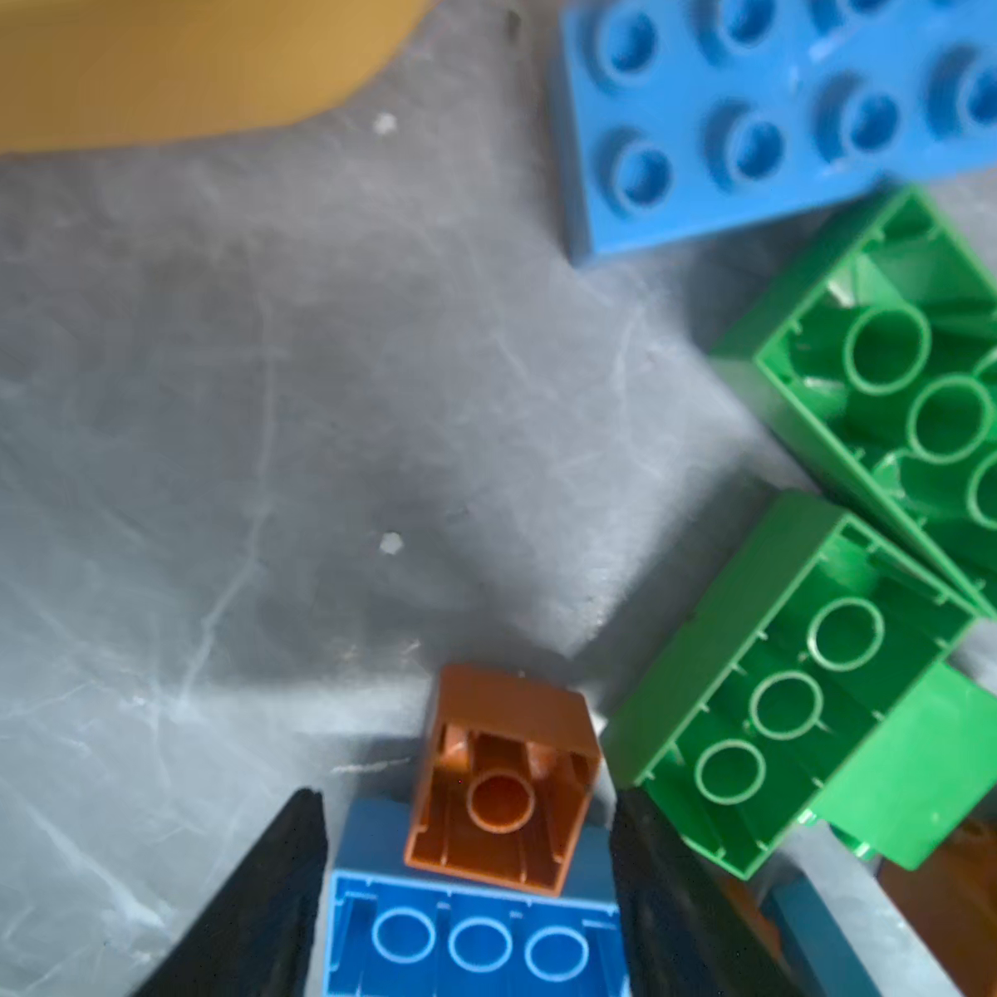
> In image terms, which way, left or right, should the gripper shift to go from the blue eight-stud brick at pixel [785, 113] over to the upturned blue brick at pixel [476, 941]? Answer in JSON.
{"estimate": "left"}
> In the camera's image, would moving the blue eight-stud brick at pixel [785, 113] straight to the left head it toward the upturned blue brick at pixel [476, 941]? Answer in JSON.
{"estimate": "yes"}
